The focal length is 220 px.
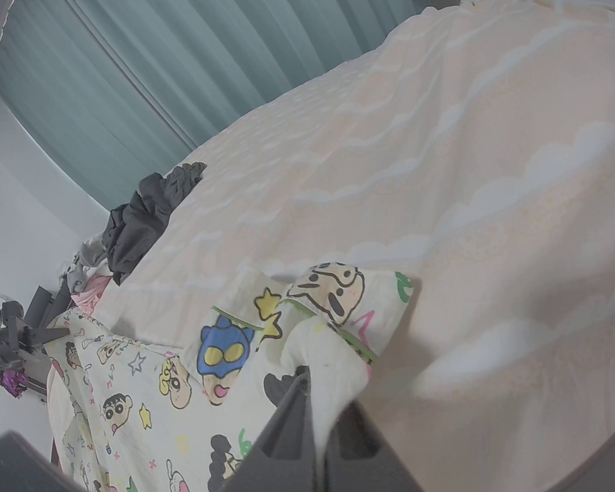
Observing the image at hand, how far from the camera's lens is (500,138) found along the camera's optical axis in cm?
8.4

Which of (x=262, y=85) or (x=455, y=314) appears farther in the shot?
(x=262, y=85)

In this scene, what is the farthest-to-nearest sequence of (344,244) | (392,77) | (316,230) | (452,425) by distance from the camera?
(392,77)
(316,230)
(344,244)
(452,425)

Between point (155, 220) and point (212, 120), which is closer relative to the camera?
point (155, 220)

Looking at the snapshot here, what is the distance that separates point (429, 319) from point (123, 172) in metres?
2.410

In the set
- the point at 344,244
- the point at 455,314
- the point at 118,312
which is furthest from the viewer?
the point at 118,312

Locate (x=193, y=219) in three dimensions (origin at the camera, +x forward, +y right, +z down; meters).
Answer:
(0.383, -0.209, -0.049)

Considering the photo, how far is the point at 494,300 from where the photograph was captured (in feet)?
0.221

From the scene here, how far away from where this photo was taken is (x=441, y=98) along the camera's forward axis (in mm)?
131

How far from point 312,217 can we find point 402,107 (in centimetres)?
15.5

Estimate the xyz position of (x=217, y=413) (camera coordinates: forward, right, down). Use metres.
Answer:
(0.103, -0.052, 0.095)

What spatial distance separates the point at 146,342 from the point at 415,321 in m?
0.294

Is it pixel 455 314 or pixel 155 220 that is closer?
pixel 455 314

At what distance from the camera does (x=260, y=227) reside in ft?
0.741

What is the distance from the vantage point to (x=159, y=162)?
5.104 ft

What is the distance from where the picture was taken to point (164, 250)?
381mm

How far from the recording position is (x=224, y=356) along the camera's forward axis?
0.126 m

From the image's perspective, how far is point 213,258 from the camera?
0.244 metres

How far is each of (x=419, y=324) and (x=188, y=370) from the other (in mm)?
141

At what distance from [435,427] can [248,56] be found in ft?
4.854

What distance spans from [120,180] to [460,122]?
2.493 meters

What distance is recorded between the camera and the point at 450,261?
0.093m

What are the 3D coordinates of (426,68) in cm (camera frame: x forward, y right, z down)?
(18.4, 12.5, -19.2)
